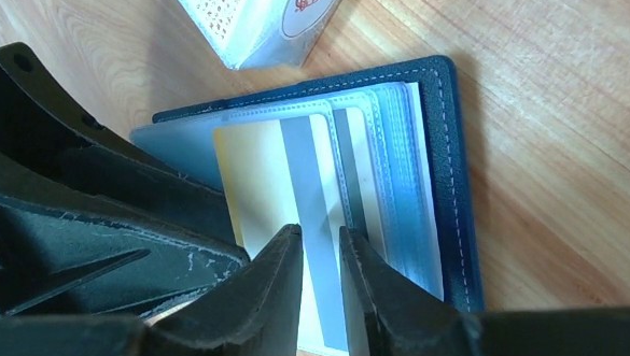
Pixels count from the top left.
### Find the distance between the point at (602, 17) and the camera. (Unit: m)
It's 0.099 m away.

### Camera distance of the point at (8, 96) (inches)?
I'd say 6.6 in.

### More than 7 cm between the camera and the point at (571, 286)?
Yes

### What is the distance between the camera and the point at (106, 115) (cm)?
The point at (106, 115) sits about 27.6 cm away.

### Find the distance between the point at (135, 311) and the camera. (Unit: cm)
Around 16.6 cm.

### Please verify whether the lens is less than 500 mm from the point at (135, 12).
Yes

